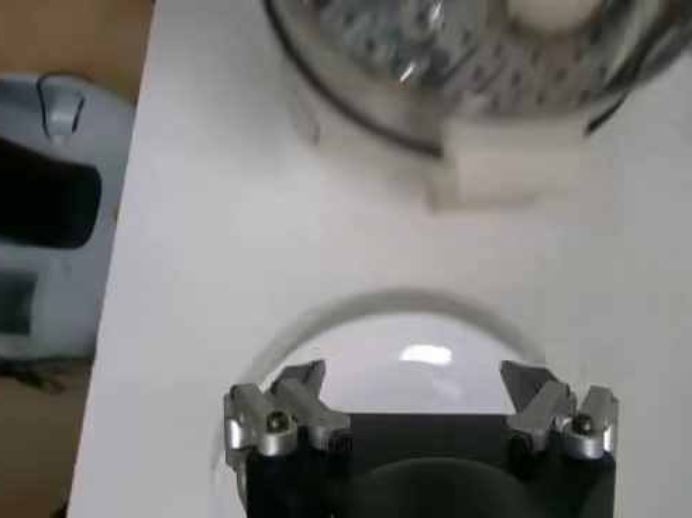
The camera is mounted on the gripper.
> Pixel column 76, row 42 or pixel column 276, row 338: which one is farther away from the camera?
Pixel column 76, row 42.
> dist pixel column 354, row 100 to the bare plate at pixel column 409, row 352? Roughly is fine.
Around 23 centimetres.
> Say which is nearer to the lens: pixel column 354, row 100 or the bare plate at pixel column 409, row 352.
Pixel column 354, row 100.
> Along the viewing direction, how far away is pixel column 602, row 366? Roughly is fine.
Around 42 centimetres.
> Checking: how far is pixel column 192, row 145 from my camera right now? Roughly is fine.
Around 46 centimetres.
